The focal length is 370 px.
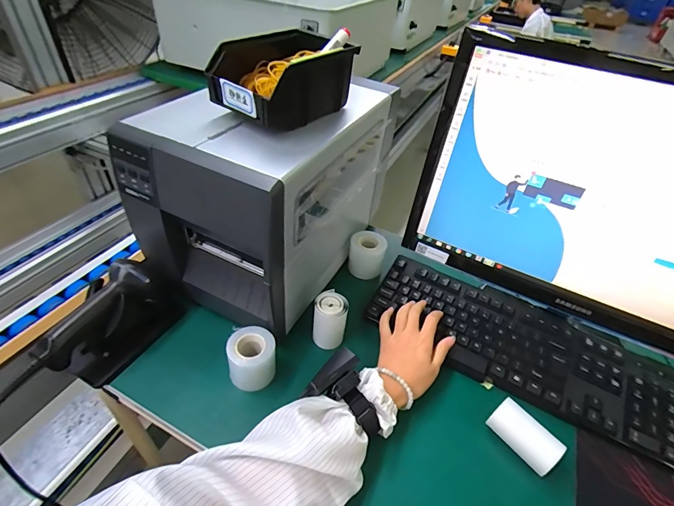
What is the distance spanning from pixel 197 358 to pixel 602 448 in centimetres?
54.7

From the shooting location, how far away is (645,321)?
482 millimetres

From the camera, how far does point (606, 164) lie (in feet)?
1.38

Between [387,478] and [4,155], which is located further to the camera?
[4,155]

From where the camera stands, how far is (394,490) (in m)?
0.41

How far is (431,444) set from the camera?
0.45 m

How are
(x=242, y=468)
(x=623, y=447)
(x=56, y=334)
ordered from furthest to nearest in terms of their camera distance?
(x=623, y=447) > (x=56, y=334) > (x=242, y=468)

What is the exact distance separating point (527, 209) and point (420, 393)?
278 mm

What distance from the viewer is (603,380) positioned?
497mm

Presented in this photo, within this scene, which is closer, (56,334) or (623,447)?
(56,334)

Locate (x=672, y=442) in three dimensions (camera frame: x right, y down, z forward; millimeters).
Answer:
(404, 228, 439)

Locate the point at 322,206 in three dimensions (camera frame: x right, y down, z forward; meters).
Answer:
(-0.019, -0.060, 0.477)

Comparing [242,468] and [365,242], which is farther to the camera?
[365,242]

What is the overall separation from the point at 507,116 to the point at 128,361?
0.57m

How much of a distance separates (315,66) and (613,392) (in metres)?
0.57

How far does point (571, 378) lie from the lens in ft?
1.64

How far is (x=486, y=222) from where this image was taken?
516 millimetres

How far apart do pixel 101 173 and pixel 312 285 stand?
87.2 cm

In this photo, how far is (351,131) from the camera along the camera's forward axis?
1.595 feet

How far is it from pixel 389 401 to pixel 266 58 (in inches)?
18.06

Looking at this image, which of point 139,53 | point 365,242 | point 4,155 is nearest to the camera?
point 365,242

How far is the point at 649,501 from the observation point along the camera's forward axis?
42.1 centimetres

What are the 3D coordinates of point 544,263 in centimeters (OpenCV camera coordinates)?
(28.8, 1.4, 50.7)
